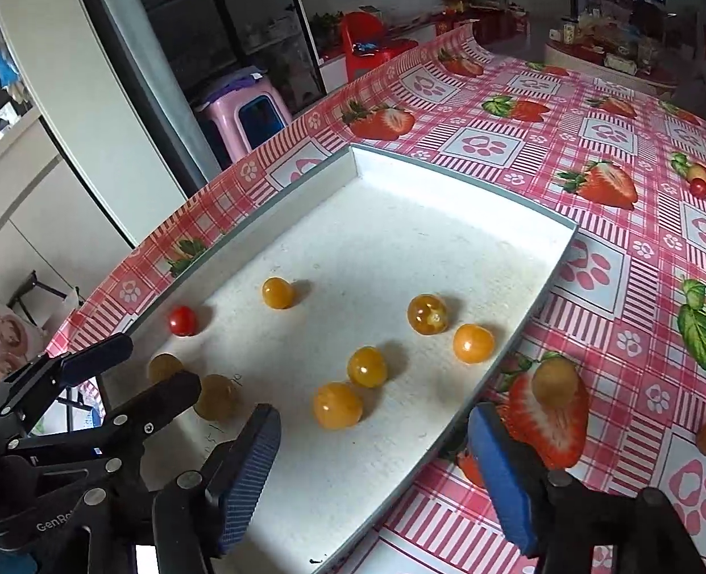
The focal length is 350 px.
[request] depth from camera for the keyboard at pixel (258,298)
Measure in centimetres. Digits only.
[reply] Not in frame
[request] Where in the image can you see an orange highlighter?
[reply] Can't see any orange highlighter
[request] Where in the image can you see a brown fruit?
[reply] (554,379)
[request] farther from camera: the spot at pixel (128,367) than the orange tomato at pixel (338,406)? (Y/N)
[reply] Y
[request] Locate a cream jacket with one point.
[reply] No cream jacket in view
